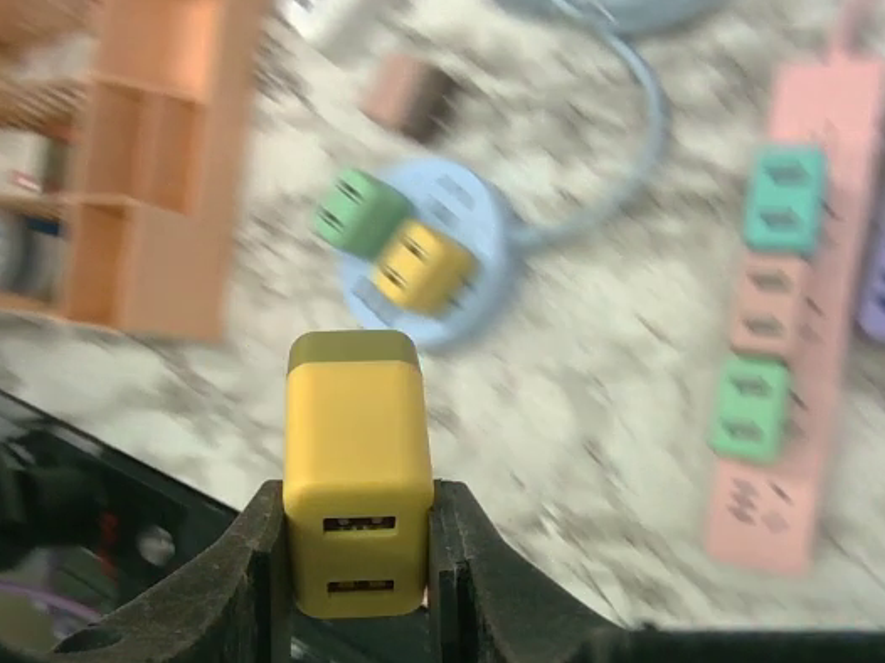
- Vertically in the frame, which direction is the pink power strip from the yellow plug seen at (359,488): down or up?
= up
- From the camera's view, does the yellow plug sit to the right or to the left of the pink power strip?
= left
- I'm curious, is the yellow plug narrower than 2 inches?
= Yes
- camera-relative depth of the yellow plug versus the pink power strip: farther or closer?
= closer
